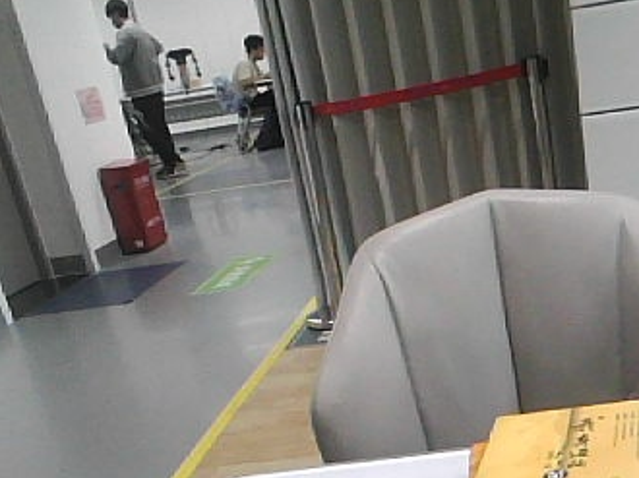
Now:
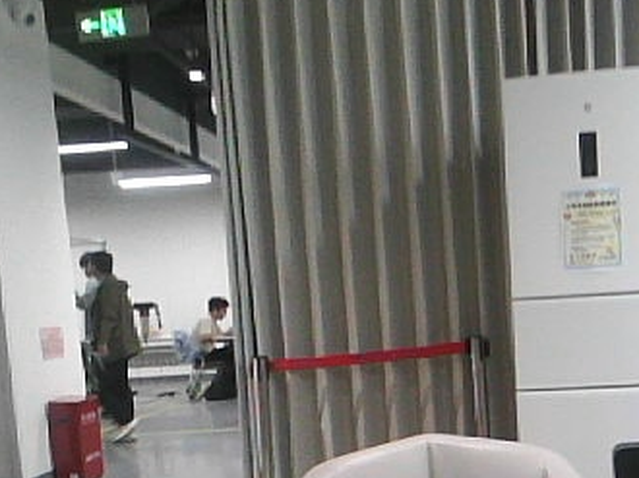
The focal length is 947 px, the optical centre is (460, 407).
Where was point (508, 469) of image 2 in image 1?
[581, 224]
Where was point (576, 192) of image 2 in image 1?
out of view
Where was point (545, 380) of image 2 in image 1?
[612, 99]
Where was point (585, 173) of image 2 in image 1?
out of view
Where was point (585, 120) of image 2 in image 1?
out of view
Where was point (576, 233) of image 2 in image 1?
out of view
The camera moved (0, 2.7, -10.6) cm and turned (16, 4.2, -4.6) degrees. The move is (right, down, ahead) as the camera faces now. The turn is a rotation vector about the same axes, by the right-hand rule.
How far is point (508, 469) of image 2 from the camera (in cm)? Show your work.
Same point in image 1: (581, 224)
Lens distortion: small
Corrected for the turn = (581, 224) rotated by (-16, -4.2, 4.6) degrees = (513, 498)
Parallax in y = 498 − 469 = 29 px
Pixels from centre = 498 − 407 = 91 px
Depth = (focal length × move down − pixels from centre × move ahead) ÷ parallax = (947 × 2.7 − 91 × (-10.6)) ÷ 29 = (2556.9 − (-964.6)) ÷ 29 = 3521.5 ÷ 29 = 121.4 cm
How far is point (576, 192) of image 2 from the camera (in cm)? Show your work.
Same point in image 1: out of view, so can't triangulate
Estimated depth ≈ 330.6 cm
